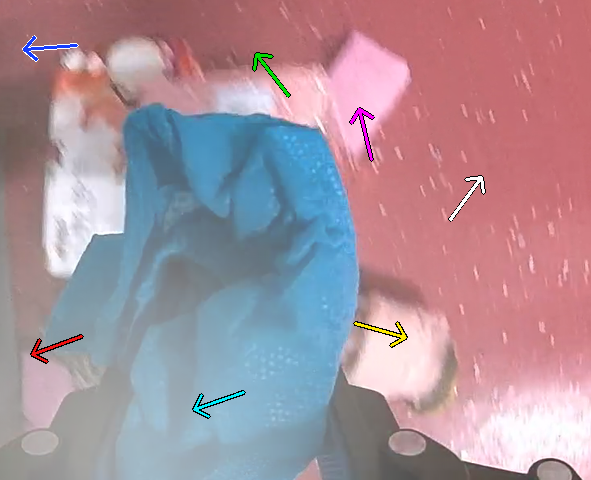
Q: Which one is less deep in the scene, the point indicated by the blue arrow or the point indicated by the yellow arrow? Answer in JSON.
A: {"value": "point indicated by the yellow arrow"}
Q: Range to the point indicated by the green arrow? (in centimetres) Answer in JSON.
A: {"value_cm": 34.1}
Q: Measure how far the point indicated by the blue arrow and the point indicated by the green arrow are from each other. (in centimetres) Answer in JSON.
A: {"value_cm": 22.8}
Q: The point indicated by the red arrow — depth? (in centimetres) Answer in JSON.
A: {"value_cm": 33.0}
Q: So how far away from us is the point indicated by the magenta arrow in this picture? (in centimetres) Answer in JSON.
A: {"value_cm": 30.6}
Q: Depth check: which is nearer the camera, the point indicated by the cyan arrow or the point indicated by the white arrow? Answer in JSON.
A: {"value": "point indicated by the cyan arrow"}
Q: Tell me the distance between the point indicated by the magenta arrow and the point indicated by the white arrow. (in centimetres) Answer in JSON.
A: {"value_cm": 9.1}
